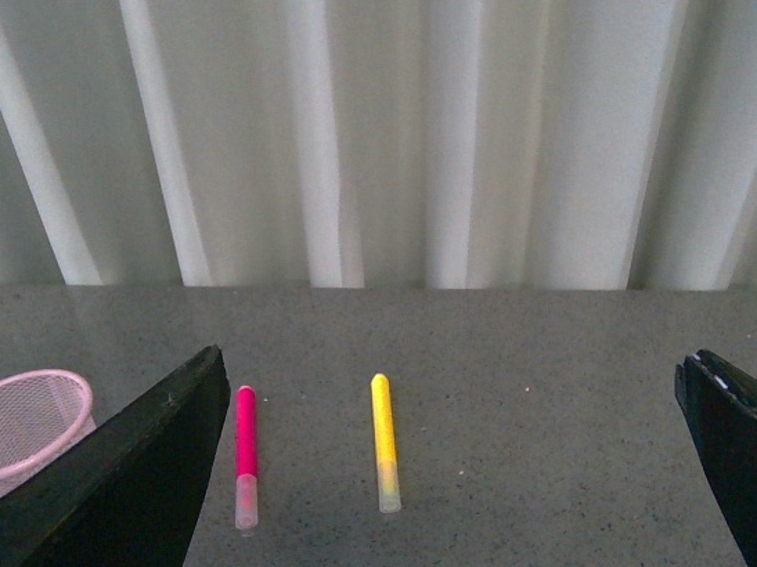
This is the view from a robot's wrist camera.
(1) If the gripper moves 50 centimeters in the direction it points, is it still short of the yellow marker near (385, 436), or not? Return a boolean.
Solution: False
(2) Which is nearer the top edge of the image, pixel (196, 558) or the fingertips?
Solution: The fingertips
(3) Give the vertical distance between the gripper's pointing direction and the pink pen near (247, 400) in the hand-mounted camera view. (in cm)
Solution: 29.6 centimeters down
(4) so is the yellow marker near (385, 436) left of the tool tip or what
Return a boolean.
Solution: True
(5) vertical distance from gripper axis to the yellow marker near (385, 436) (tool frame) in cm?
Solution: 29.2 centimeters down
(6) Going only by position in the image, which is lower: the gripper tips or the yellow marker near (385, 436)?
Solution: The yellow marker near (385, 436)
